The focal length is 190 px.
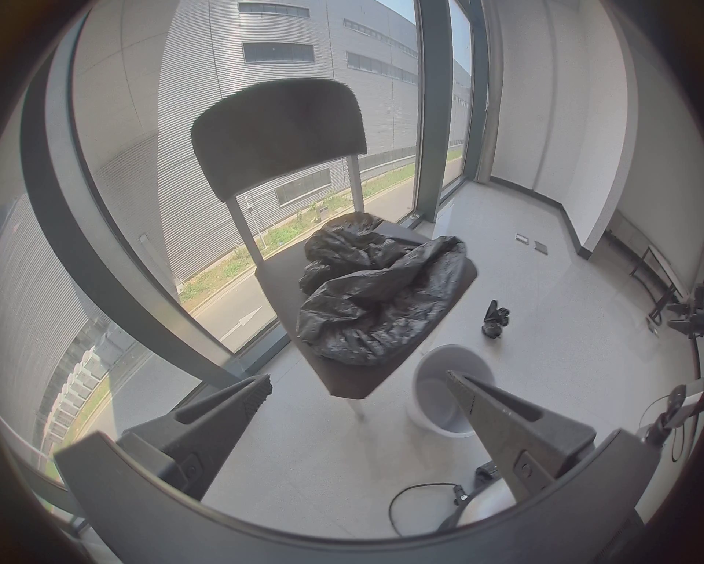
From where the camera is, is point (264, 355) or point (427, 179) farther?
point (427, 179)

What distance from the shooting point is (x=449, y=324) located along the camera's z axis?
766 mm

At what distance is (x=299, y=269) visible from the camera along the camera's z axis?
39.8 centimetres

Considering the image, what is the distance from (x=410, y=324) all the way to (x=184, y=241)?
1.790 ft

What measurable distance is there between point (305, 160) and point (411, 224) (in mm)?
994

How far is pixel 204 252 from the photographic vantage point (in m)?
0.44

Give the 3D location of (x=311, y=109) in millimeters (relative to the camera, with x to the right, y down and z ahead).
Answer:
(-86, -374, 316)

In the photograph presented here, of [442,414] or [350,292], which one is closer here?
[350,292]

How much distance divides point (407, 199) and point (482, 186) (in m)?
1.57

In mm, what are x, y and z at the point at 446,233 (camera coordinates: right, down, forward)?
(675, -348, 1237)

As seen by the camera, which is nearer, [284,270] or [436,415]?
[284,270]

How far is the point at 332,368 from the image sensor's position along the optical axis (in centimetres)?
25.1

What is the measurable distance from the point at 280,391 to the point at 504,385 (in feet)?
2.78

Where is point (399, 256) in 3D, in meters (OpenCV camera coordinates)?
(0.079, -0.042, 0.304)

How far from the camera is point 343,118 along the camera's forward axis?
0.37 metres

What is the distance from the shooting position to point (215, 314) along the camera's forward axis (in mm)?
534

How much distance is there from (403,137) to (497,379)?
125.2 cm

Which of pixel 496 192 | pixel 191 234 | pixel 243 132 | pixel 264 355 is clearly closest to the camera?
pixel 243 132

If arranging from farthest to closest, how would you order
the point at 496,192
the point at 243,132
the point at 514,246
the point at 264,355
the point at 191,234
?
the point at 496,192 → the point at 514,246 → the point at 264,355 → the point at 191,234 → the point at 243,132

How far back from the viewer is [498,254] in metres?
1.05

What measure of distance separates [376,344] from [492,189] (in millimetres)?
2654

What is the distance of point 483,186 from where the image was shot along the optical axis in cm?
191.9

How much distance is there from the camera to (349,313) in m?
0.26
